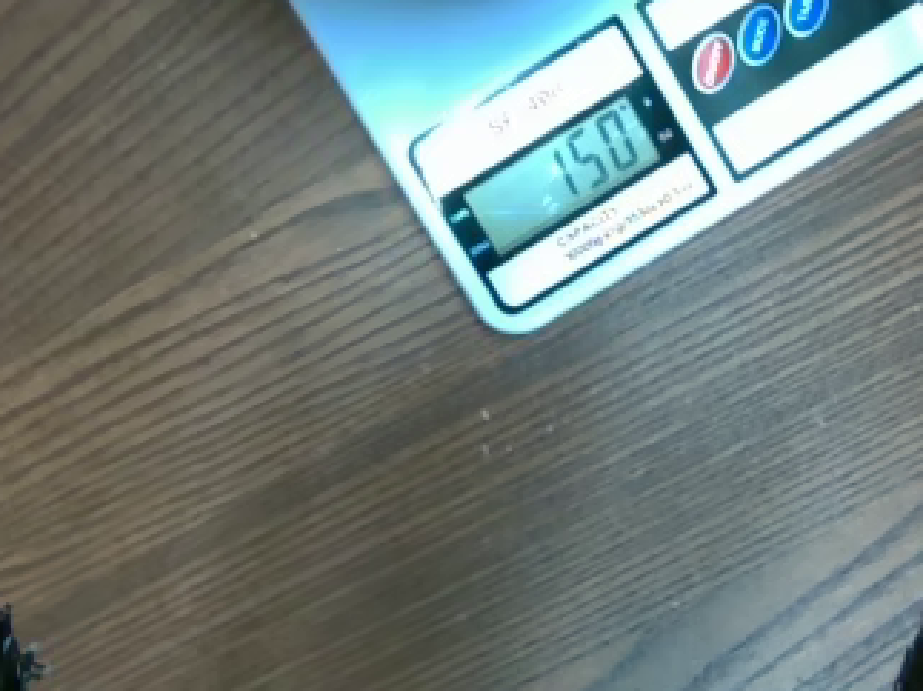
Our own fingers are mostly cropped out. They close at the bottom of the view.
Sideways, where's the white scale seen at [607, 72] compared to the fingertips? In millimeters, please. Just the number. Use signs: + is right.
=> 36
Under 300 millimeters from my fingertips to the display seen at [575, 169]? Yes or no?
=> yes
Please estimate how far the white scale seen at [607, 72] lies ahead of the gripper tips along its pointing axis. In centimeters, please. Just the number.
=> 19
